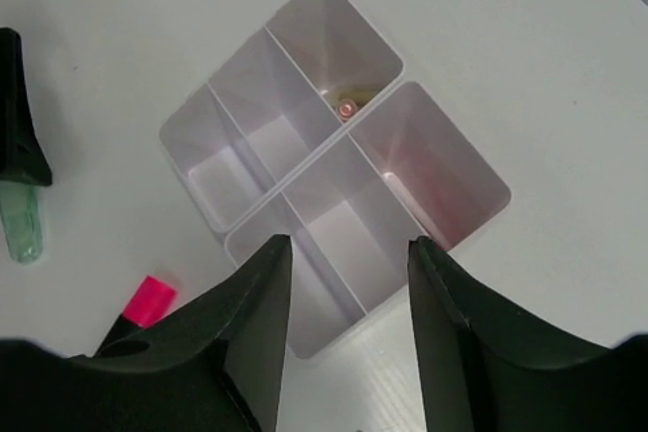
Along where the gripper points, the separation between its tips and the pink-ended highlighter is 97mm.
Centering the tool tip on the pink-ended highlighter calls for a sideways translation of 142mm left.
